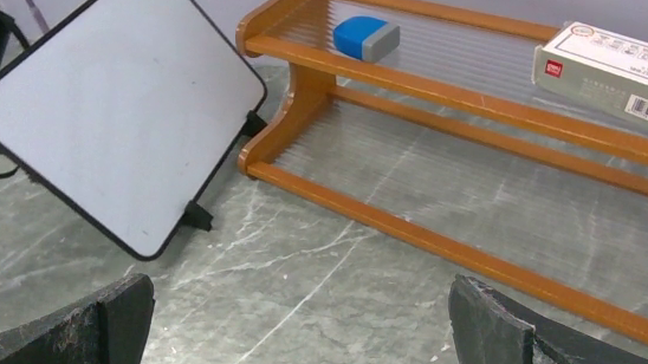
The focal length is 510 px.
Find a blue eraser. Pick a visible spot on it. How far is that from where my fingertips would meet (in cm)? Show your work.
Where the fingertips would meet: at (300, 286), depth ≈ 14.9 cm
Blue eraser: at (364, 34), depth ≈ 45.6 cm
Ahead = object depth - fingertip depth = 45.6 - 14.9 = 30.7 cm
Right of the fingertips ≈ 4.5 cm
Down from the fingertips ≈ -18.5 cm
Distance = √(ahead² + right² + down²) = √(30.7² + 4.5² + (-18.5)²) = 36.1 cm
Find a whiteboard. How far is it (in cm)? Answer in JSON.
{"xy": [114, 110], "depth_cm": 51.6}
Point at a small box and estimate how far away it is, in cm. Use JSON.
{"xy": [626, 76], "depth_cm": 36.0}
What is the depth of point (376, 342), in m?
0.448
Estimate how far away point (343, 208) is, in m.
0.540
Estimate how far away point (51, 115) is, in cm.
47.4
